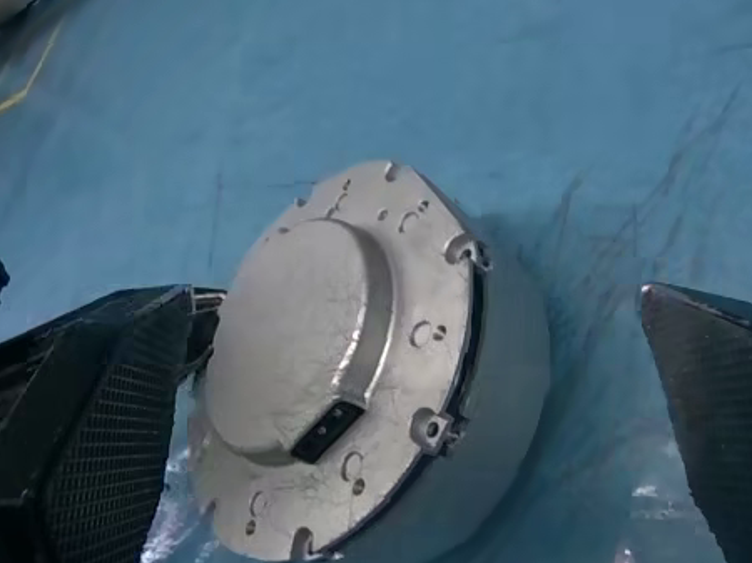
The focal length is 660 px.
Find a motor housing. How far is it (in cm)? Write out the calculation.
Position in the image: (482, 398)
Edge pixels: (316, 561), (436, 186)
Size in pixels = √((436 − 316)² + (561 − 186)²) = 394 px
Actual size ≈ 8.8 cm
Depth = focal length × actual size / size in pixels = 660 × 8.8 / 394 = 14.7 cm
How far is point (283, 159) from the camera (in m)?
0.295
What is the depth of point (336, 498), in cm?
13.9
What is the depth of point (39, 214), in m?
0.497
